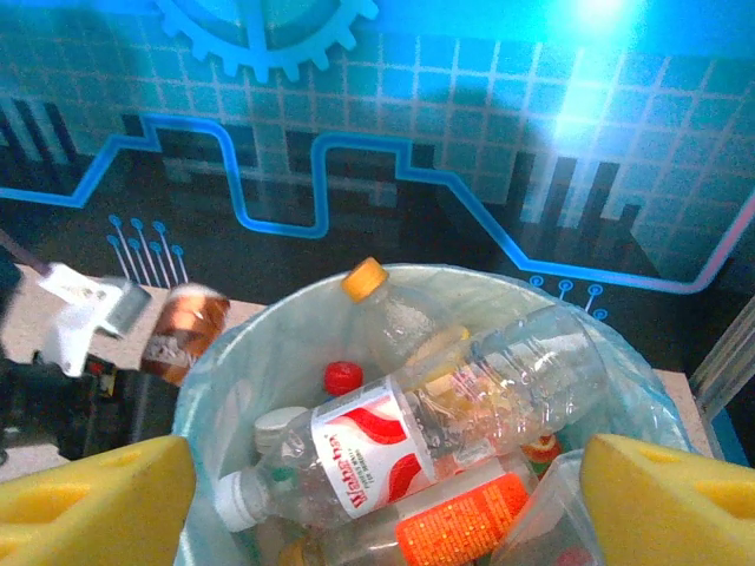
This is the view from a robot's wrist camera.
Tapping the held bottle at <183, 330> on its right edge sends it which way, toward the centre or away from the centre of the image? Away from the centre.
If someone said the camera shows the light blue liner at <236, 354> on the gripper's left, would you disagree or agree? Agree.
